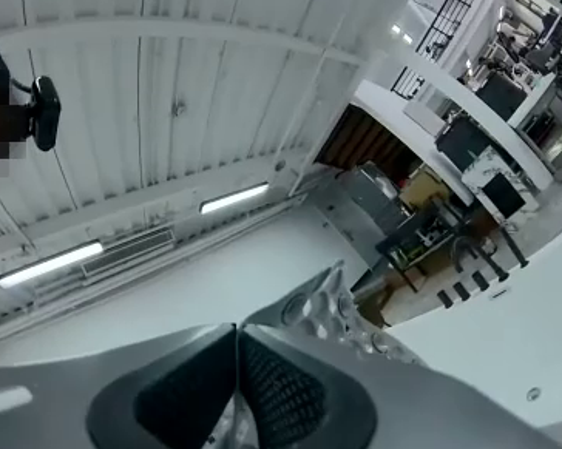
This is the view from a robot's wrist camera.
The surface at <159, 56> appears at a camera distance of 1.3 metres.
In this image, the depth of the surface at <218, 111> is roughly 2.1 metres.
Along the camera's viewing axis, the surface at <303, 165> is 4.1 metres out.
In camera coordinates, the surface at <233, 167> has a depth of 3.0 metres.
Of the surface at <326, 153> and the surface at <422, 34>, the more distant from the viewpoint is the surface at <422, 34>.
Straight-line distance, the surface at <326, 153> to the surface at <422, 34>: 6.3 metres.
